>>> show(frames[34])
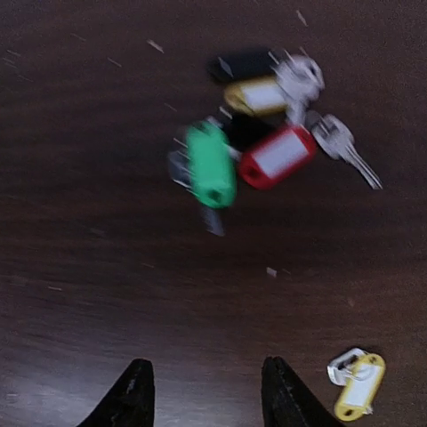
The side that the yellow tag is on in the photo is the right.
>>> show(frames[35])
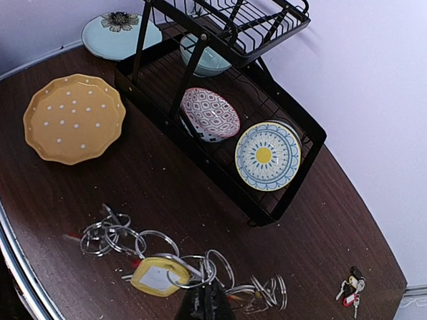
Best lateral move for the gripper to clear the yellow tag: right.
